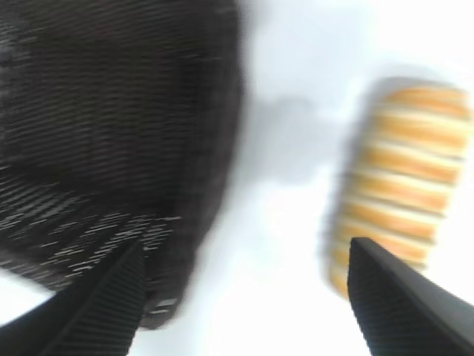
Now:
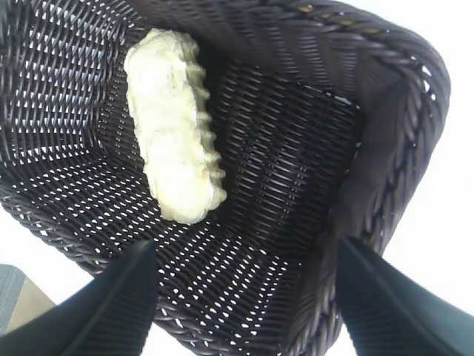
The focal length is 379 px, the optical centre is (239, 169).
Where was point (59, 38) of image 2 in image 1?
out of view
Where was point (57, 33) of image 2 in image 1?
out of view
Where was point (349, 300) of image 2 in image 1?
on the gripper
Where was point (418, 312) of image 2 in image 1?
on the gripper
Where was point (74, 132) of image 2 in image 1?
out of view
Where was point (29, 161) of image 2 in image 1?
out of view
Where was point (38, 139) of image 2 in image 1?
out of view
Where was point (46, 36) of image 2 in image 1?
out of view
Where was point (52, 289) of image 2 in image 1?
out of view
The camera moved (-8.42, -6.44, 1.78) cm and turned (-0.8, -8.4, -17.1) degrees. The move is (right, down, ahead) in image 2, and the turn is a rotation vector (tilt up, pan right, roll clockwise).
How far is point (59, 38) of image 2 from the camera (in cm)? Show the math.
In image 1: out of view, so can't triangulate
Depth ≈ 28.6 cm
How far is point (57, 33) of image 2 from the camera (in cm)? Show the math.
In image 1: out of view, so can't triangulate
Depth ≈ 28.3 cm
